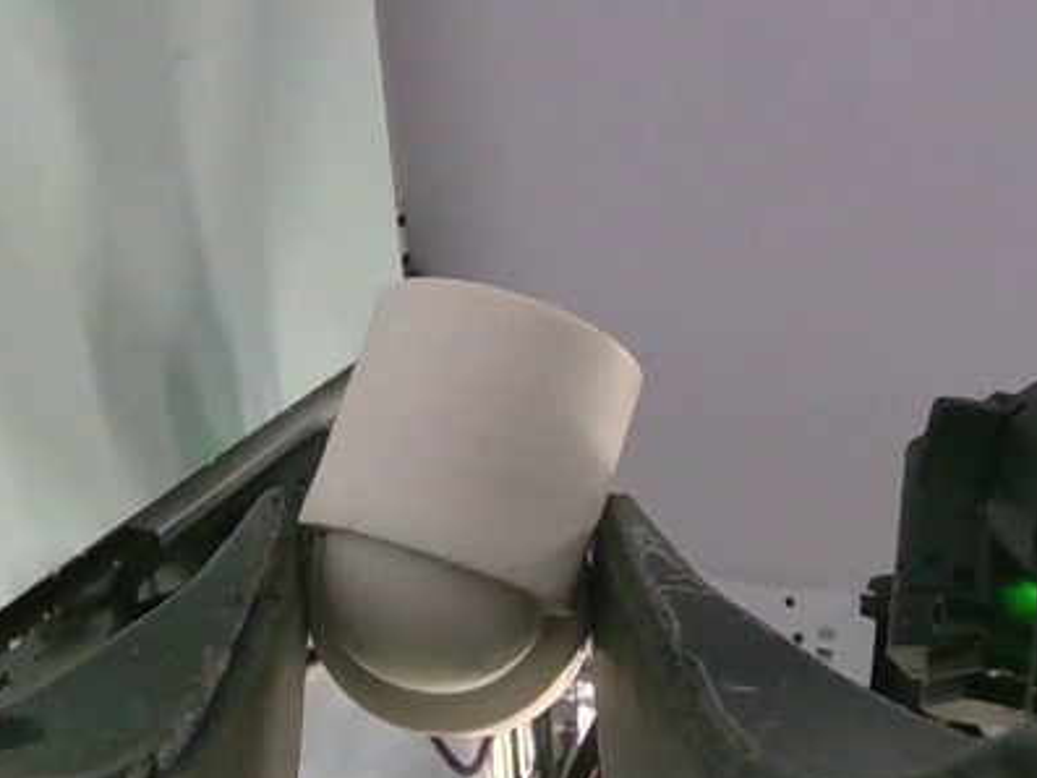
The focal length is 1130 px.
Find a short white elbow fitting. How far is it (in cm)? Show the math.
Pixel: (461, 484)
Edge pixels: (411, 730), (503, 293)
Apparent span = √((503 - 411)² + (730 - 293)²) = 447 px
True span ≈ 5.2 cm
Depth = focal length · true span / apparent span = 1130 · 5.2 / 447 = 13.1 cm
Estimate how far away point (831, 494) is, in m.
0.823
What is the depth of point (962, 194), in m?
0.717
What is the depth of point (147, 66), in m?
0.535
